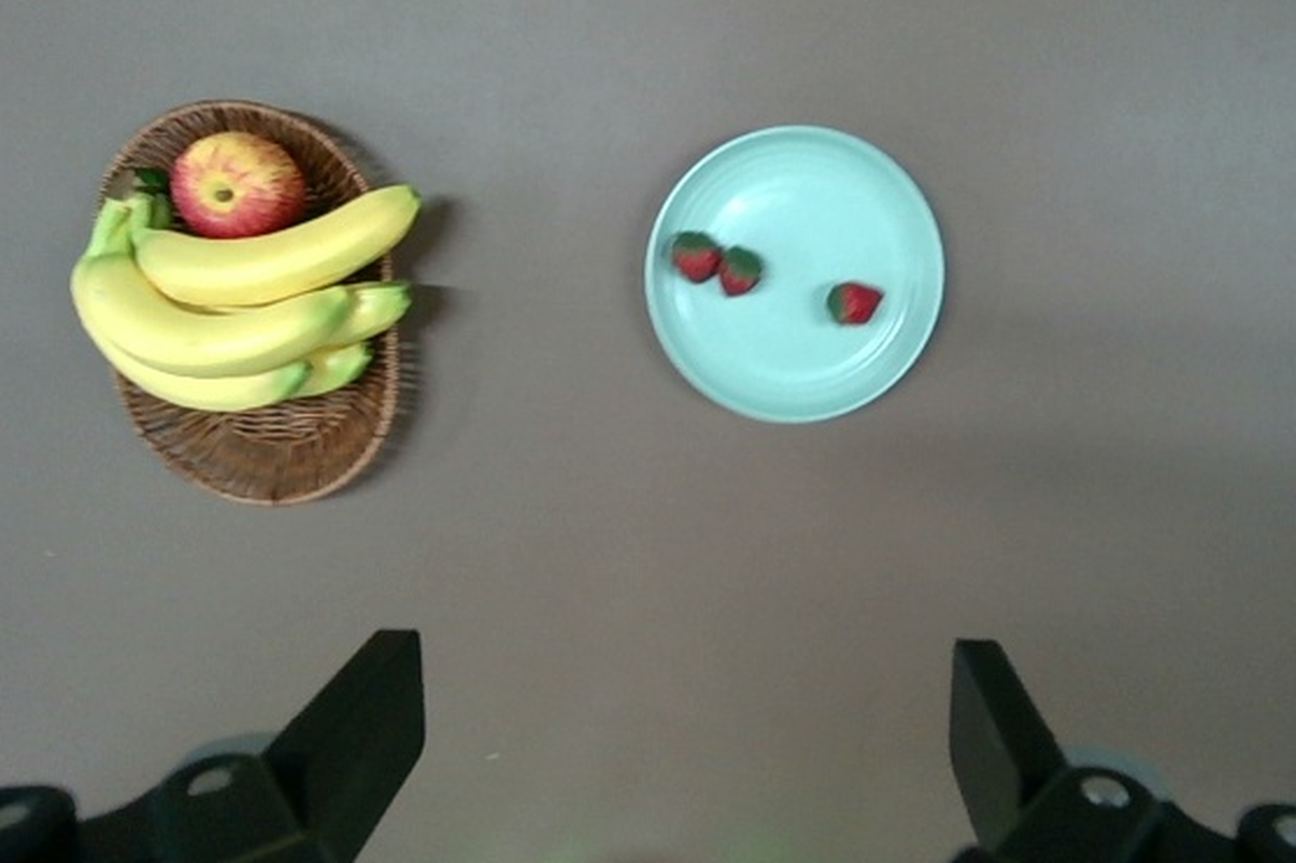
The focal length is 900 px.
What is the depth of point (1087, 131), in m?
0.61
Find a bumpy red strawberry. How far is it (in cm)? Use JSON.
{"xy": [741, 270], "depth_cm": 61.2}
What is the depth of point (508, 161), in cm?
63.0
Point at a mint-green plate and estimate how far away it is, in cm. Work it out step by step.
Location: (813, 198)
Opposite edges: (645, 274), (943, 274)
Size in the image = 943 − 645 = 298 px
Real size ≈ 20.2 cm
Depth = focal length × real size ÷ size in the image = 900 × 20.2 ÷ 298 = 61.0 cm
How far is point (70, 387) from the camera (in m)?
0.67
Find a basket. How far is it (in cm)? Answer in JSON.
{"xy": [285, 454], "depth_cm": 65.7}
